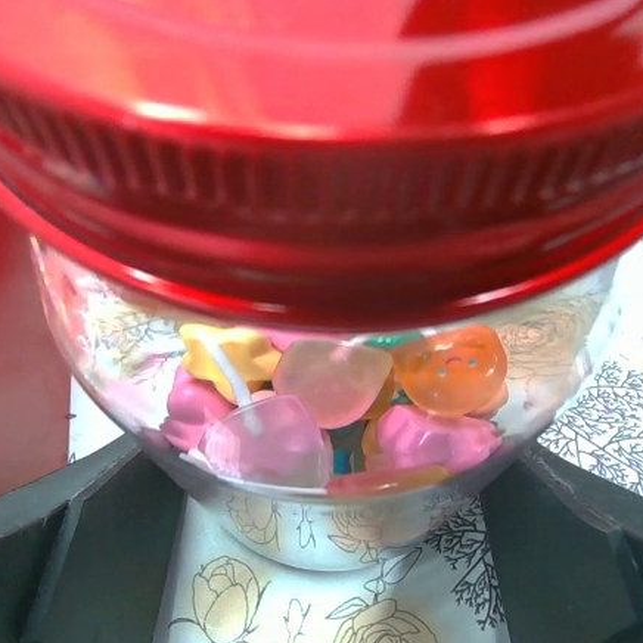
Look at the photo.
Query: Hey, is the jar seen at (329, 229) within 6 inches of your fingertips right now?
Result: yes
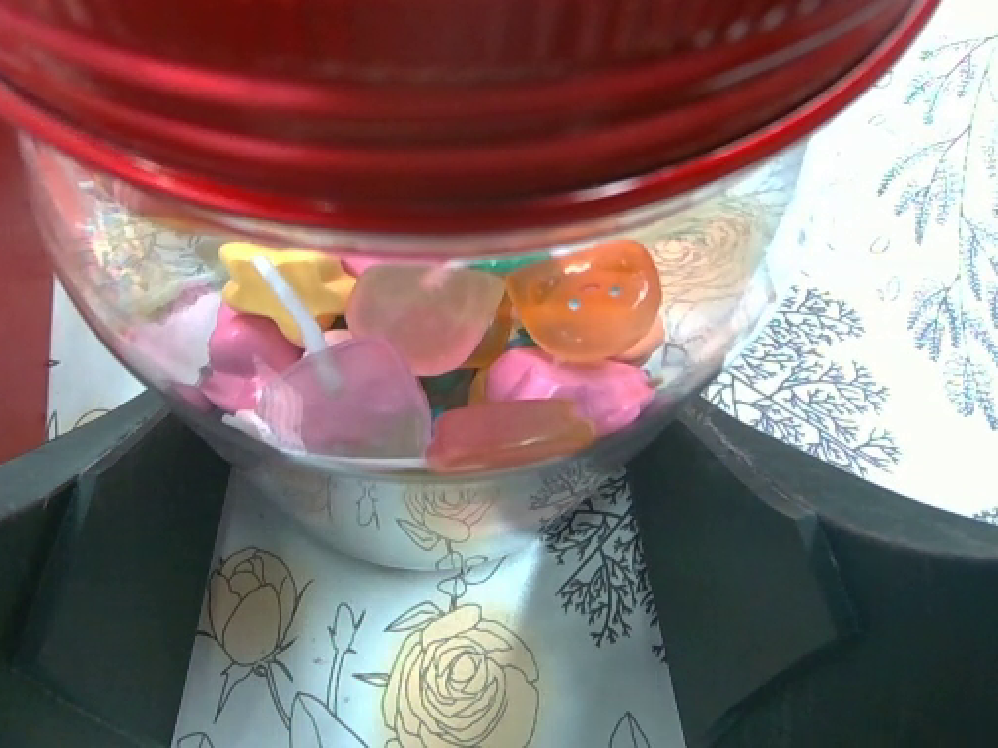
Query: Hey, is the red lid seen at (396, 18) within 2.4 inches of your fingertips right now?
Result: no
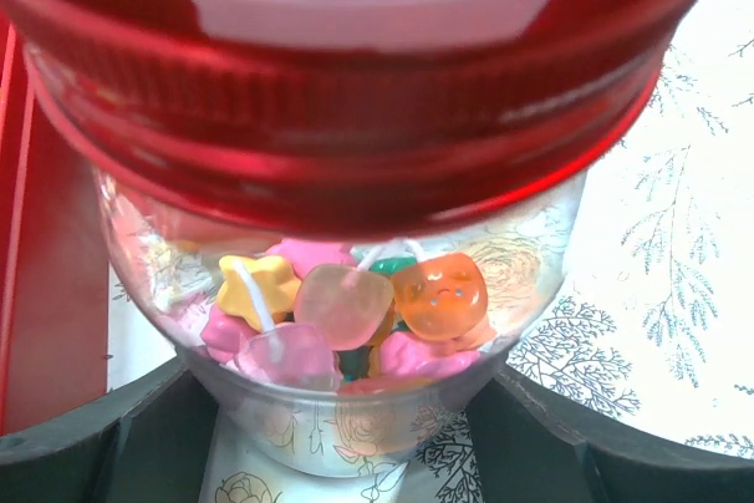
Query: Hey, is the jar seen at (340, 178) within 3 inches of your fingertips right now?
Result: no
